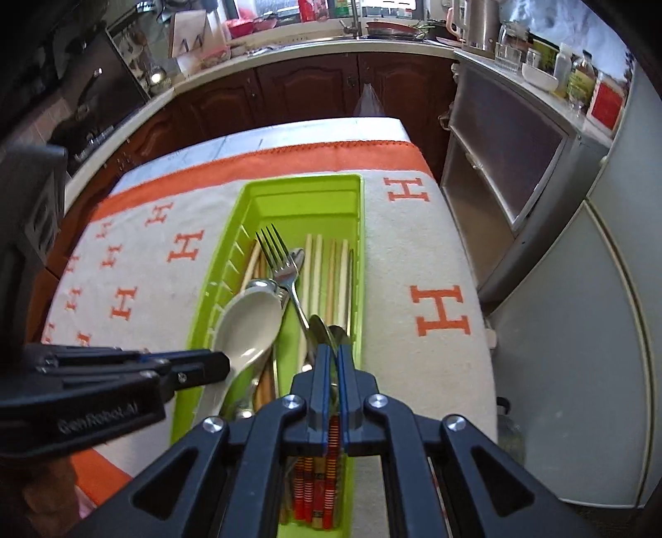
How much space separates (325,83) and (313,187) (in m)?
0.787

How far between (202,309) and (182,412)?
75 mm

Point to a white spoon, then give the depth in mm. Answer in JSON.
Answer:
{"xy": [248, 323], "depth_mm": 172}

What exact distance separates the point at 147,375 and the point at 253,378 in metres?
0.098

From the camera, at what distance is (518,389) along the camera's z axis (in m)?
0.480

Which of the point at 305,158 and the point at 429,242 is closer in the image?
the point at 429,242

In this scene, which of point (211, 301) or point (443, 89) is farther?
point (443, 89)

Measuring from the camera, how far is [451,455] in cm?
5.5

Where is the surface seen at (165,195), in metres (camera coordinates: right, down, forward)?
(-0.272, -0.146, 0.330)

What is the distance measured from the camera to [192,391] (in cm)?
14.3

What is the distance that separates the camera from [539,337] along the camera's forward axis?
1.394ft

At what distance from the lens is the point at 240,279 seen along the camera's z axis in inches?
8.48

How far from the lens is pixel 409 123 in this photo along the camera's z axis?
823 millimetres

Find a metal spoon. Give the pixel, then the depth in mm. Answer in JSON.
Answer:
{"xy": [321, 331], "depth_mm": 157}

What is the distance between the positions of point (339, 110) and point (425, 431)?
101.8 cm

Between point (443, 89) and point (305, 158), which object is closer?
point (305, 158)

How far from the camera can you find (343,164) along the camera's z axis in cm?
30.1

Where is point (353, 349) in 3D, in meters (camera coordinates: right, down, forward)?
(0.012, 0.036, 0.139)

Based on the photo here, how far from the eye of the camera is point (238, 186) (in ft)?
0.998

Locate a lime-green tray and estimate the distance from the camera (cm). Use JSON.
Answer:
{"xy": [298, 203], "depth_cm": 24.5}
